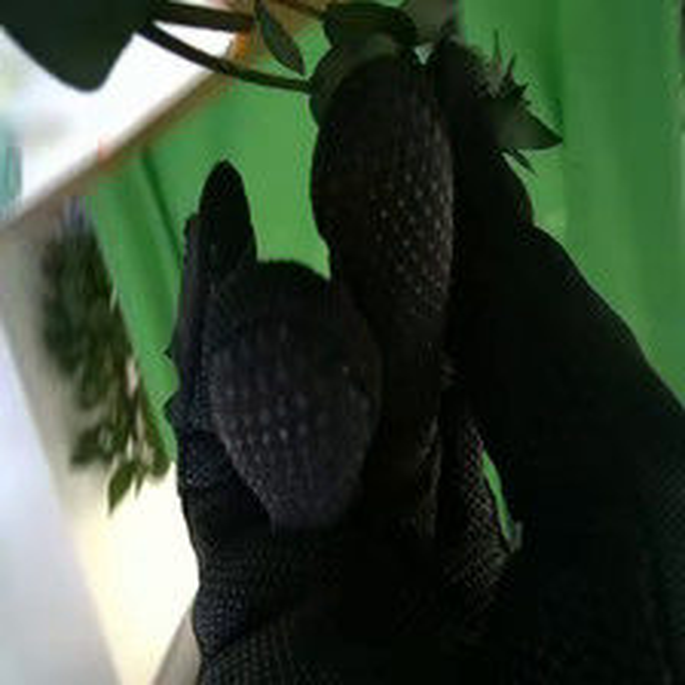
Operator: Give the depth of point 652,221 relative to the camera.
A) 1.92 m
B) 3.26 m
C) 1.13 m
D) 0.66 m
Robot: C)
Operator: Is point 96,548 in excess of 5 m from the lens?
A) No
B) Yes
Robot: A)
Operator: Distance of point 163,655 from camera < 1 m?
A) Yes
B) No
Robot: B)
